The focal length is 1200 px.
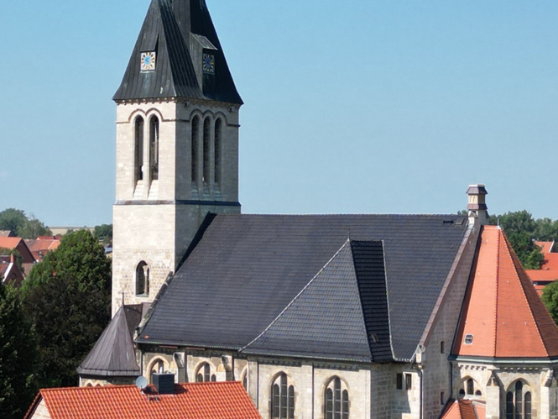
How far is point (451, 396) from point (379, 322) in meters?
4.38

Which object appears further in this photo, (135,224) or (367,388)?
(135,224)

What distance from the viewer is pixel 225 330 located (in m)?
56.5

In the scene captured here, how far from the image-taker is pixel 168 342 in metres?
58.1

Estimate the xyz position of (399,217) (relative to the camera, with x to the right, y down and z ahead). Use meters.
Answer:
(5.63, 0.38, 56.18)

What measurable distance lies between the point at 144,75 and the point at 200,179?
6162 millimetres

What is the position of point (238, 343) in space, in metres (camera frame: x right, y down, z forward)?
(-1.85, 6.15, 55.34)

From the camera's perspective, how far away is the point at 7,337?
5364 cm

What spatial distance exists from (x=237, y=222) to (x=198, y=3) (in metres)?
12.2

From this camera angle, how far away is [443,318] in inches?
2030

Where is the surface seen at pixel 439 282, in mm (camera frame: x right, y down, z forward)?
(6977, 3171, 52659)

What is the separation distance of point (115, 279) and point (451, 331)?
19555mm

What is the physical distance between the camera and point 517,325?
169 ft

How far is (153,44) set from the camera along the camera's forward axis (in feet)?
203

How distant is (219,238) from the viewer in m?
61.3

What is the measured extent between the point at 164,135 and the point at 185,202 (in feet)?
11.9

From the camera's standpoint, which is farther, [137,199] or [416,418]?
[137,199]

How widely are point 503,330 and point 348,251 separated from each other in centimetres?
770

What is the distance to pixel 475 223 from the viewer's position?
177ft

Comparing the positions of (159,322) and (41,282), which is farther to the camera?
(41,282)

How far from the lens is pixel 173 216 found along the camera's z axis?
61.0 meters
